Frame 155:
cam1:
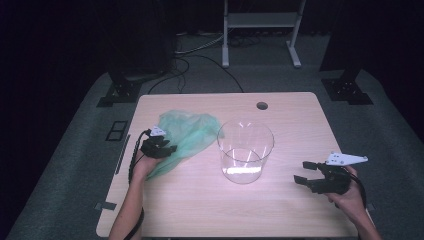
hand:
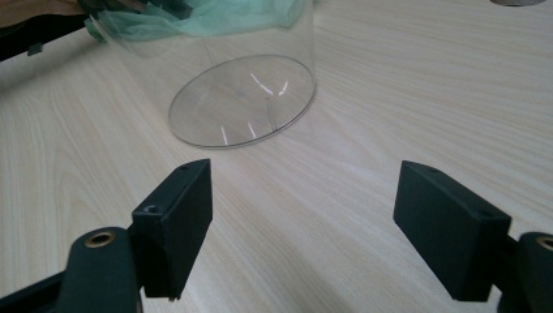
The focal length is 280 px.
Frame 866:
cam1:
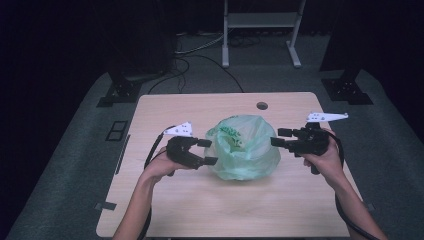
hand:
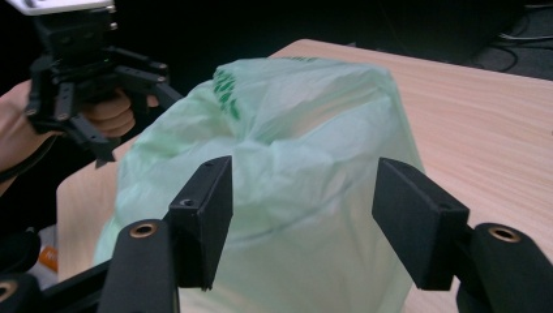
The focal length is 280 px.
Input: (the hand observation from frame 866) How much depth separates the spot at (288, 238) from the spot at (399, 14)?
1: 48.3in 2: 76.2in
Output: 1: 48.3in
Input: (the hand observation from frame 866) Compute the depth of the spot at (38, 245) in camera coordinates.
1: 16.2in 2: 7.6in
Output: 1: 16.2in
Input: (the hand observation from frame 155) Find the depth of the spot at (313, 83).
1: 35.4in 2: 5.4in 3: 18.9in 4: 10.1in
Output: 4: 10.1in
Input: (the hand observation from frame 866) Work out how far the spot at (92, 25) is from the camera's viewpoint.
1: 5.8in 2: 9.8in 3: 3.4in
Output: 2: 9.8in
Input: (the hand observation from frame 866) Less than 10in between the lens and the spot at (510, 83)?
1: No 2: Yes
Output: 1: No
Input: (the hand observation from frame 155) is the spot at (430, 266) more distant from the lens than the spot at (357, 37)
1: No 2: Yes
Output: 1: No
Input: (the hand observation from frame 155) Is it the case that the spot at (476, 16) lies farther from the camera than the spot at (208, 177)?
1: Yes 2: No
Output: 1: Yes
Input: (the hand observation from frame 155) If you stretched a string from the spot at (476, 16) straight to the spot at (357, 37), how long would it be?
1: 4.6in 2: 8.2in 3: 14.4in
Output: 1: 4.6in
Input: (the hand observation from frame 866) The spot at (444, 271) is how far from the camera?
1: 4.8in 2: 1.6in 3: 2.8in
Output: 3: 2.8in
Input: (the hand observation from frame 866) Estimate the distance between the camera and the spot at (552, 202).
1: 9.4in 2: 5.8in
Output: 1: 9.4in
